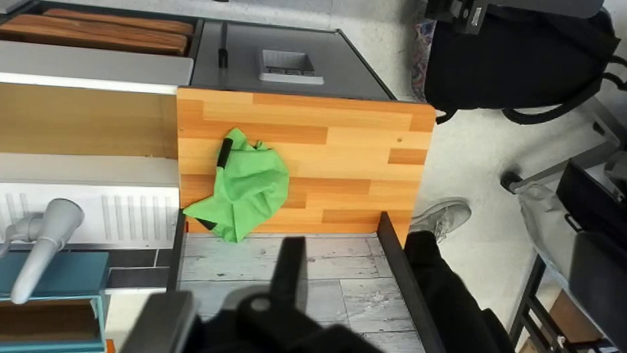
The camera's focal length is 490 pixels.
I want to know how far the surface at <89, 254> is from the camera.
78 cm
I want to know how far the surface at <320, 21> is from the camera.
122 cm
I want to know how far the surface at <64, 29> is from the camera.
93 cm
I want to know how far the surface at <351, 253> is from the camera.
79 cm
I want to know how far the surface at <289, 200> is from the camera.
80 cm
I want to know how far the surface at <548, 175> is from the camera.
141 cm
